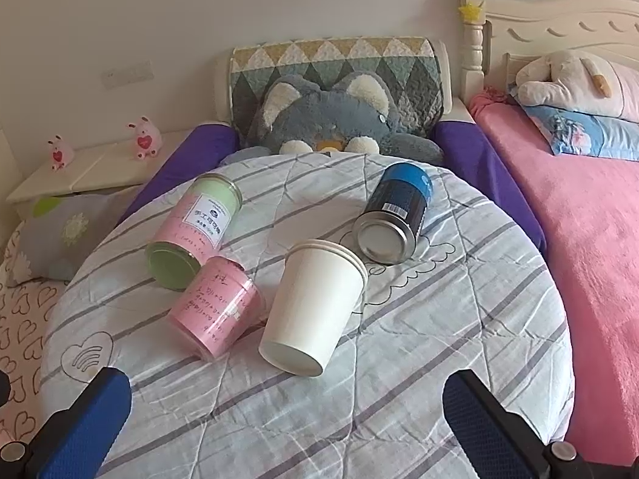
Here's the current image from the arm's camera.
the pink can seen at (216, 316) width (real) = 0.07 m
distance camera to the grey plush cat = 0.96 m
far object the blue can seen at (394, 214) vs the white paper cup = the blue can
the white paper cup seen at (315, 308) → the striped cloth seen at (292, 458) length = 0.11 m
